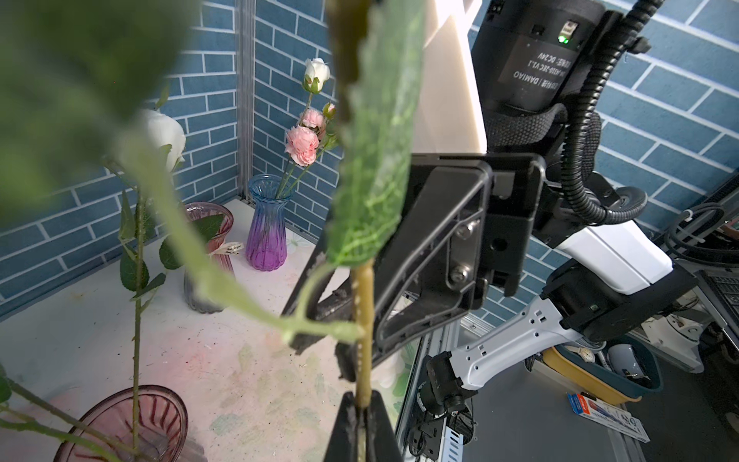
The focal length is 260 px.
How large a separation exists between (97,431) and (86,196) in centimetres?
46.7

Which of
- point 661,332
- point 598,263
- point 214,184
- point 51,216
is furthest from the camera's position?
point 661,332

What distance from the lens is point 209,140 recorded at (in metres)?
0.712

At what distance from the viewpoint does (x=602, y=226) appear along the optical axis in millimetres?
229

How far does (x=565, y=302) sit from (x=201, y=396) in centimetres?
60.6

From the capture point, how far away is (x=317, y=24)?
0.586 m

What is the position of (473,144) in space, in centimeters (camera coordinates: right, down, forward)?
(4.8, -4.3, 11.0)

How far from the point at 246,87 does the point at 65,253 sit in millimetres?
544

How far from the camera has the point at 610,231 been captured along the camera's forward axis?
0.231 meters

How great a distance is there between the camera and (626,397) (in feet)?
2.200

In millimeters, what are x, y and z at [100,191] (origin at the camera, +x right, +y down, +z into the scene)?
(-527, -118, 526)

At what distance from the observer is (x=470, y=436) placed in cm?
54.5

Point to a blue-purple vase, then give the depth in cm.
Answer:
(266, 223), 61.4 cm

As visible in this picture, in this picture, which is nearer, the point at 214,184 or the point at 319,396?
the point at 319,396

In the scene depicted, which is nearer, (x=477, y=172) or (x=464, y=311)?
(x=477, y=172)

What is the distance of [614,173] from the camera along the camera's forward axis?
0.509 m

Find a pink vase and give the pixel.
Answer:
[221, 241]

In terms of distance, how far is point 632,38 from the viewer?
0.366 feet

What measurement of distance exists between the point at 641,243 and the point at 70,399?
78.0cm
